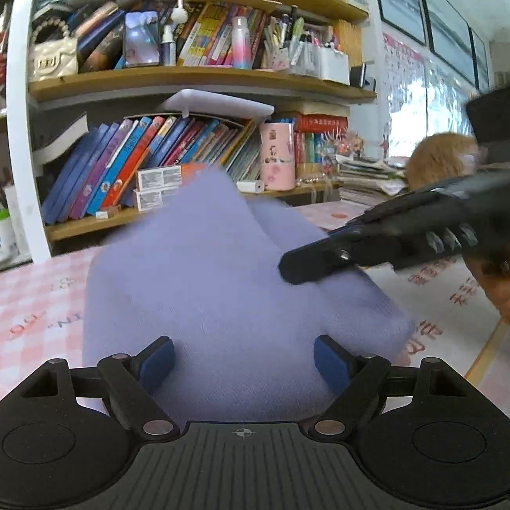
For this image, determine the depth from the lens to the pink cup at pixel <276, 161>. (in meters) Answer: About 0.637 m.
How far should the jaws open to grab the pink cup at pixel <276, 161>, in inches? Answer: I'd say 3.2 in.
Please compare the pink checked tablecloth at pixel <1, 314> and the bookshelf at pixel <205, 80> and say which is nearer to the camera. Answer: The pink checked tablecloth is nearer.
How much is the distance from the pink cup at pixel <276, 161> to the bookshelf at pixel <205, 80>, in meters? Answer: About 0.250 m, straight-line.
